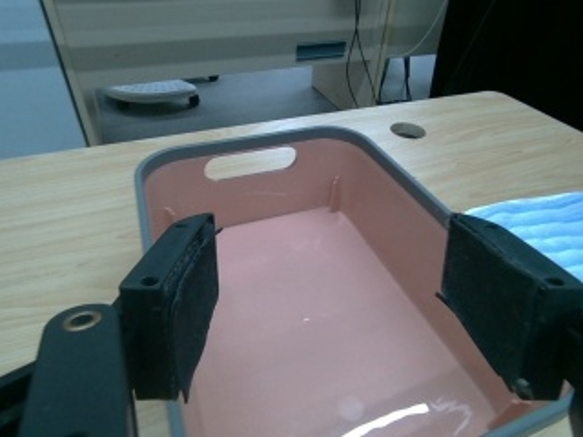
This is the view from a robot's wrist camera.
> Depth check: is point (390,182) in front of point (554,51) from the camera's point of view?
yep
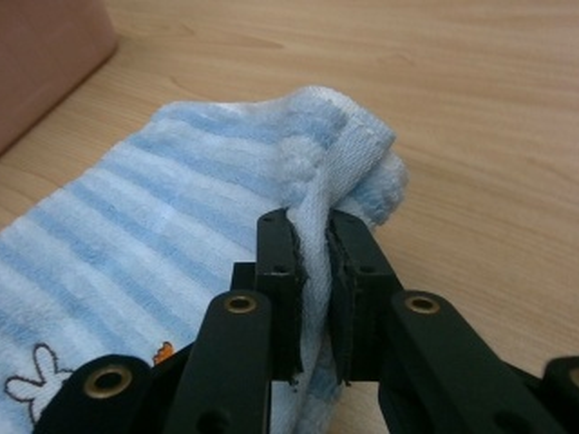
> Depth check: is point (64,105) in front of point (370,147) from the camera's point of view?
nope
